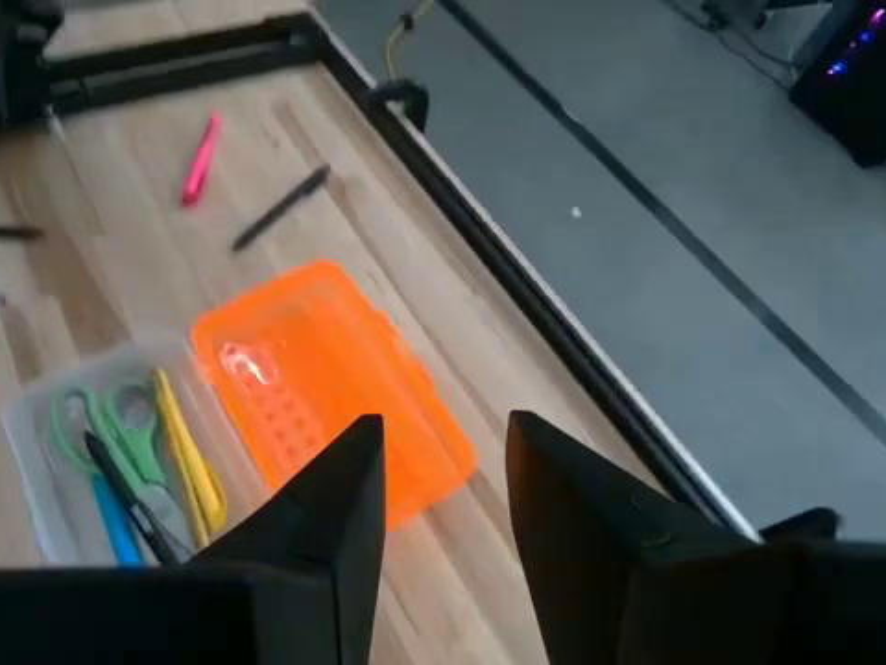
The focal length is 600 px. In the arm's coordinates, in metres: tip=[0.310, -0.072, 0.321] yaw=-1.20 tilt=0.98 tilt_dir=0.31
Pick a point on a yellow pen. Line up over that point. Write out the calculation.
Yellow pen: pixel (200, 481)
Spot straight below the gripper: (357, 663)
Gap right in the image ~ -0.112 m
Gap up in the image ~ 0.108 m
Image right, in the arm's axes = (cos(yaw), sin(yaw)) = (cos(-1.20), sin(-1.20)) = (0.362, -0.932)
Image up, in the arm's axes = (-sin(yaw), cos(yaw)) = (0.932, 0.362)
Move = gap right * image right + gap up * image up = -0.112 * (0.362, -0.932) + 0.108 * (0.932, 0.362) = (0.060, 0.143) m
Goal = tip + move = (0.310, -0.072) + (0.060, 0.143) = (0.370, 0.071) m
Length of the move = sqrt(0.060**2 + 0.143**2) = 0.155 m
Lined up before the move (within 0.02 m)? 0.155 >= 0.02, so no
